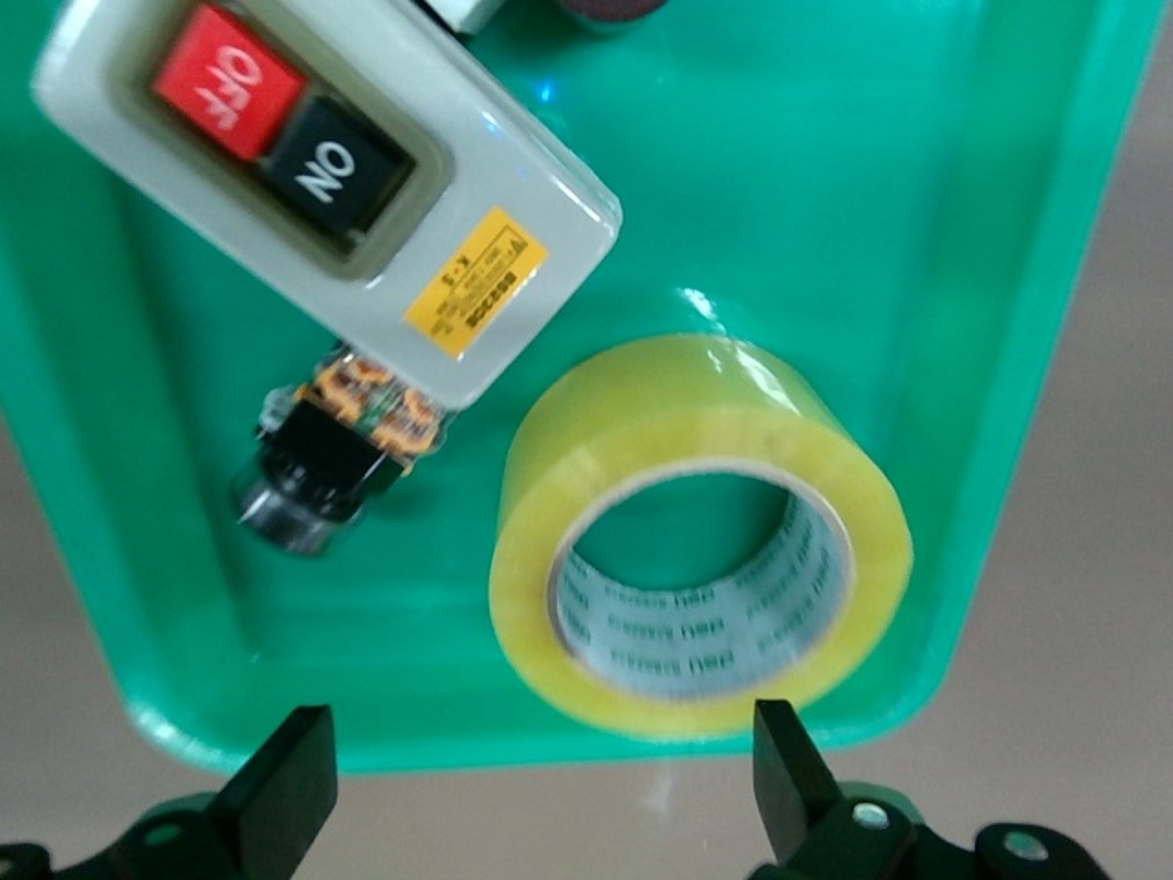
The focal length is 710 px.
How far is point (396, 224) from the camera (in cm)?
13.5
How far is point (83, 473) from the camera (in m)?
0.181
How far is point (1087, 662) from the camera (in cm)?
27.7
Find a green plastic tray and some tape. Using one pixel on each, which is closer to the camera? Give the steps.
Green plastic tray: pixel (856, 184), depth ~ 18.5 cm
Tape: pixel (669, 660), depth ~ 21.9 cm
Compare the depths: 18.5 < 21.9
Closer: green plastic tray
